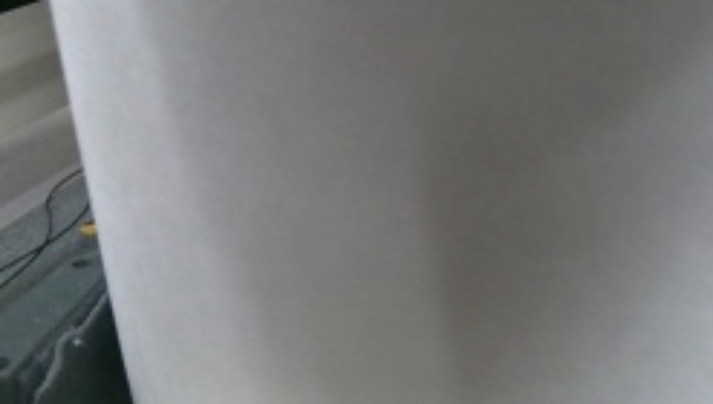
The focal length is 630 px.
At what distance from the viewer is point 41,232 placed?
1.642 metres

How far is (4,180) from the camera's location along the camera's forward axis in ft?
5.853

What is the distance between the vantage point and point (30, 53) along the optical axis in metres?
1.551

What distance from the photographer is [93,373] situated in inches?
2.96

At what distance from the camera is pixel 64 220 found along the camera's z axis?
1.690 meters

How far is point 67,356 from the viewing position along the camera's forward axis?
0.231 feet

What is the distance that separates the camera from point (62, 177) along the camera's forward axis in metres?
1.834

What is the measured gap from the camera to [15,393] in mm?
63
